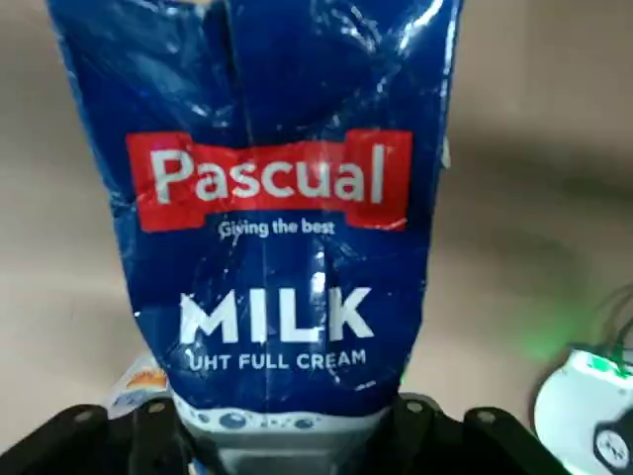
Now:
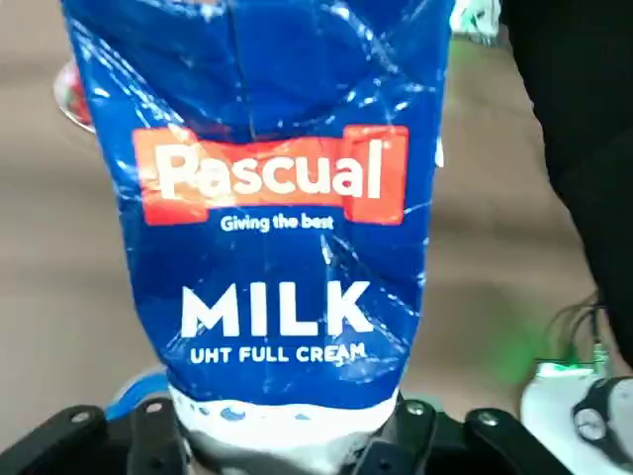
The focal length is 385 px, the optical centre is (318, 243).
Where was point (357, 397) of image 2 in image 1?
moved
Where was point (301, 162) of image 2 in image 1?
moved
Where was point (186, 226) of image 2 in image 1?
moved
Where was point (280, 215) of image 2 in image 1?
moved
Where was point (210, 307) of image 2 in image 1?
moved
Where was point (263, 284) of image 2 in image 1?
moved
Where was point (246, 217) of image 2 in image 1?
moved
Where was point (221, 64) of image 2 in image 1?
moved
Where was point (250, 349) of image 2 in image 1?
moved
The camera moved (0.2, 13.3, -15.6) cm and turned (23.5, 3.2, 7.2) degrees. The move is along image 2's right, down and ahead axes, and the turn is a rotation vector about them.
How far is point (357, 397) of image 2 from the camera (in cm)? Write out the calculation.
Match in image 1: it moved, so can't triangulate
Estimated depth ≈ 8.7 cm
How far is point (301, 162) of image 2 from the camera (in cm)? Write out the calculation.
Match in image 1: it moved, so can't triangulate
Estimated depth ≈ 7.2 cm
